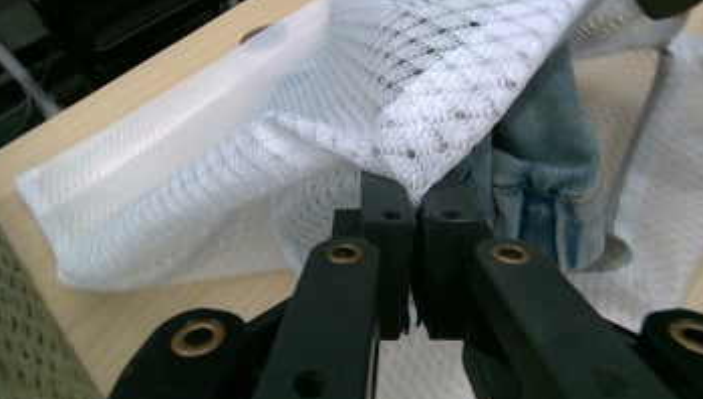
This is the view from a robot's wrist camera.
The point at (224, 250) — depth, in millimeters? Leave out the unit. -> 244
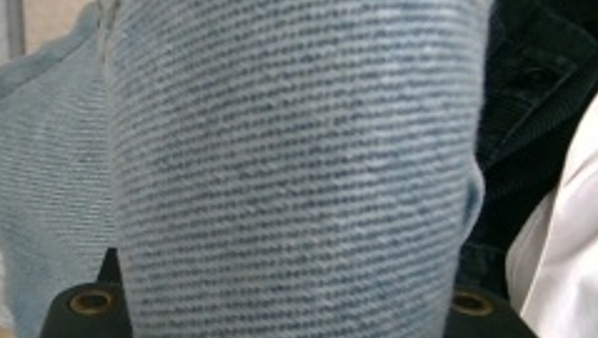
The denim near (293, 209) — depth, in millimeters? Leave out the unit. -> 59
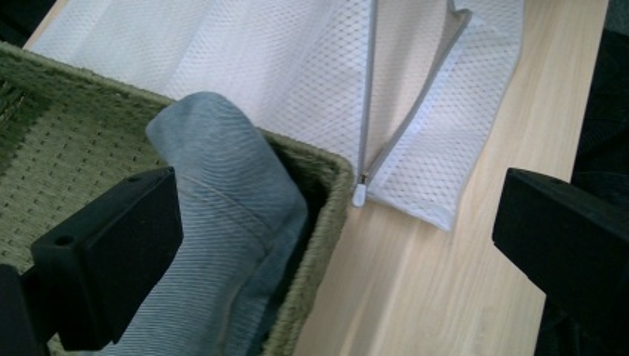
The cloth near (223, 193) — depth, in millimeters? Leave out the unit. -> 179
